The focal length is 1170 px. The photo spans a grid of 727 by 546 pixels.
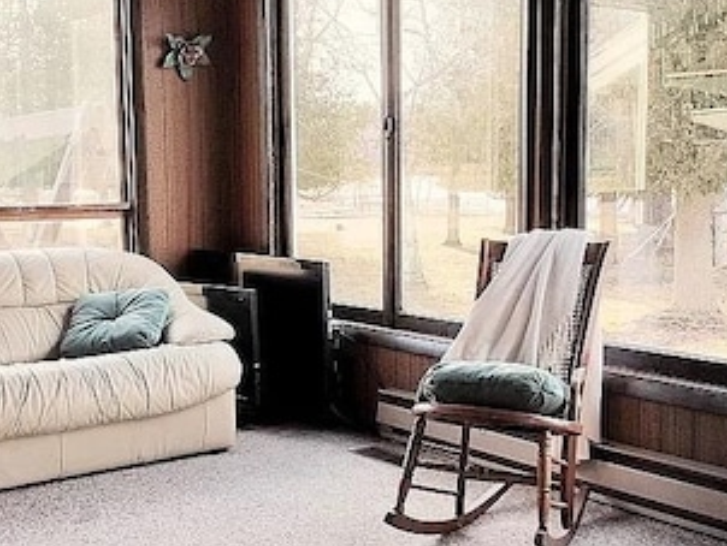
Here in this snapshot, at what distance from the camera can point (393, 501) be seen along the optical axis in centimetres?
390

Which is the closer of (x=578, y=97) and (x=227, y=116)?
(x=578, y=97)

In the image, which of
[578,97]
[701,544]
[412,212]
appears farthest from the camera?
[412,212]

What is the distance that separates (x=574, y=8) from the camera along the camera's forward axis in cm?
396

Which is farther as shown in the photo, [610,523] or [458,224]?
[458,224]

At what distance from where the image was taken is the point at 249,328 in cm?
506

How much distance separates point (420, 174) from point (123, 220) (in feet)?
5.36

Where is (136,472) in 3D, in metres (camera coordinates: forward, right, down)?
(4.30, -0.84, 0.73)

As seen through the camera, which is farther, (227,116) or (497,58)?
(227,116)

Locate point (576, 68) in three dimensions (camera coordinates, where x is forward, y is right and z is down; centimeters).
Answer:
(398, 73, -70)

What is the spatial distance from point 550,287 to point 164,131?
8.71 ft

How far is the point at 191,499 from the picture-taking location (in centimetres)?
394

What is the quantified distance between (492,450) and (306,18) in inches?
88.8

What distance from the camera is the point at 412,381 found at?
4.77 metres

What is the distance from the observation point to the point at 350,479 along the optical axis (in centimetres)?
417

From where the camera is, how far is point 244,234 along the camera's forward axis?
19.2ft

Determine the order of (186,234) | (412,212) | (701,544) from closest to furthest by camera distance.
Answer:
(701,544)
(412,212)
(186,234)

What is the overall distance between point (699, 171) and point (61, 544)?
2250 mm

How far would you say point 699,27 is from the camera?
11.8 feet

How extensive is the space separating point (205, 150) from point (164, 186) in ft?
0.95

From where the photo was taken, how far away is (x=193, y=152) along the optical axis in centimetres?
576

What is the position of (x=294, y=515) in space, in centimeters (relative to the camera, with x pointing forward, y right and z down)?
(373, -22, 78)

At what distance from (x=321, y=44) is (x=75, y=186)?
4.37 feet
